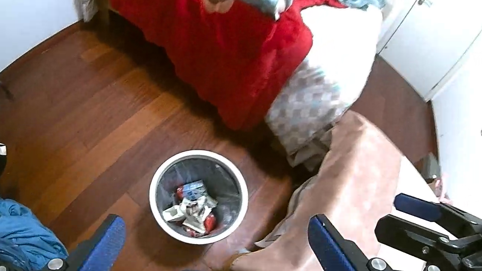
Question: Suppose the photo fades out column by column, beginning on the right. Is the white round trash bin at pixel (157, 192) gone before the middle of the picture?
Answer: no

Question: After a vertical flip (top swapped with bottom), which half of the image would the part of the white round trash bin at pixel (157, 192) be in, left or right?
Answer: left

